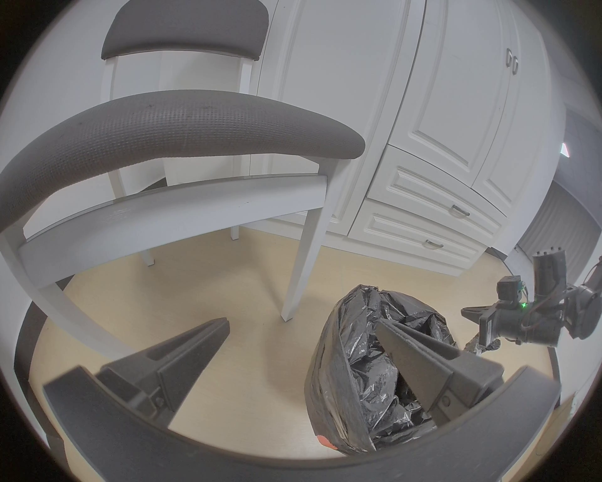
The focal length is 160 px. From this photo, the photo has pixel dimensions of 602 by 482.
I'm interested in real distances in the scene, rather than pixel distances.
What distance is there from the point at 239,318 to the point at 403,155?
667mm

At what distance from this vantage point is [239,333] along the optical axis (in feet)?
1.191

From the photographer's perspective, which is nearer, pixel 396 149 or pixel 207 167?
pixel 396 149

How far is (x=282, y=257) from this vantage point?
0.598 metres

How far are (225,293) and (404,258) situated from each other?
753 millimetres

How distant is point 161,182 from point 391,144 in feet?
3.563

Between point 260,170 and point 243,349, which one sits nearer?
point 243,349

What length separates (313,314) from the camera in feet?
1.475

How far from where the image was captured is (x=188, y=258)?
19.54 inches

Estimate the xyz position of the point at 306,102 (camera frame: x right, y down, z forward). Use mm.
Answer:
(14, -386, 364)

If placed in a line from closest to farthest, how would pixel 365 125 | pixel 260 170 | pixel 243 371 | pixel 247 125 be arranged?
pixel 247 125
pixel 243 371
pixel 365 125
pixel 260 170

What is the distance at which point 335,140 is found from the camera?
11.3 cm

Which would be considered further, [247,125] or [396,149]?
[396,149]

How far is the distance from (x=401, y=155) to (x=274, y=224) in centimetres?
51.5

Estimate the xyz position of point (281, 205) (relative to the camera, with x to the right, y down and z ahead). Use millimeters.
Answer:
(-20, -36, 156)

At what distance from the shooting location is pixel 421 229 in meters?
0.566

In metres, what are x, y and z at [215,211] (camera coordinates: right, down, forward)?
(-0.067, -0.024, 0.117)

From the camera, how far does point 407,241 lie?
612mm

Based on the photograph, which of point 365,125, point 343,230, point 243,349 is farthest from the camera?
point 343,230

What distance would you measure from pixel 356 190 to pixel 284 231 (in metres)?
0.324

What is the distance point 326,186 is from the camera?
18.3cm

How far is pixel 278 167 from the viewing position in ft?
1.628

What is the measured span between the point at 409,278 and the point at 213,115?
825 mm
